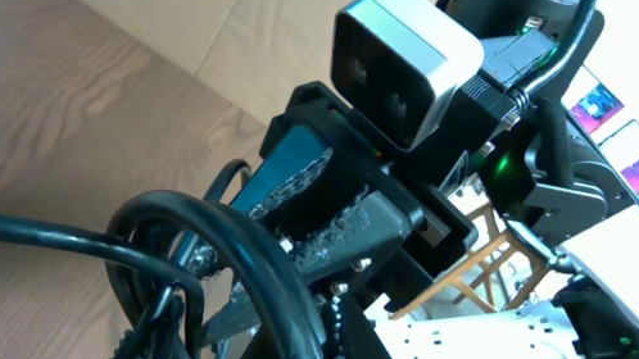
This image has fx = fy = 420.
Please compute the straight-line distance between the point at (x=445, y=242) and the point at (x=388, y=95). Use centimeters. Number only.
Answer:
7
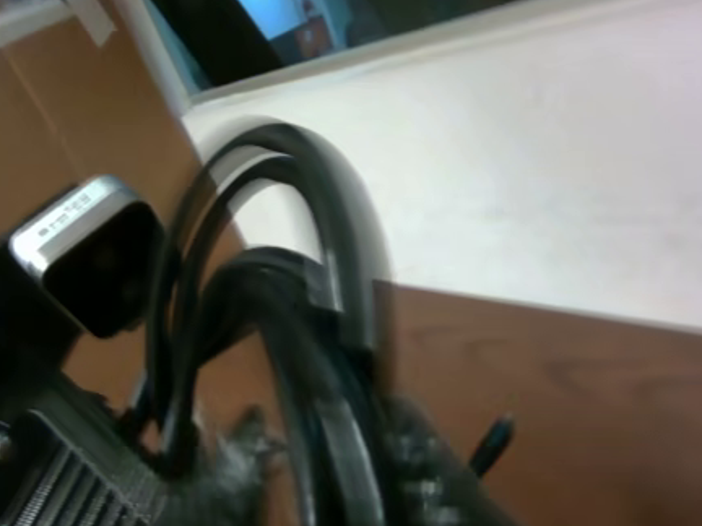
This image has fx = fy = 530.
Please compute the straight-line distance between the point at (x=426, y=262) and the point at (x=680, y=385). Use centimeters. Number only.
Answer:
37
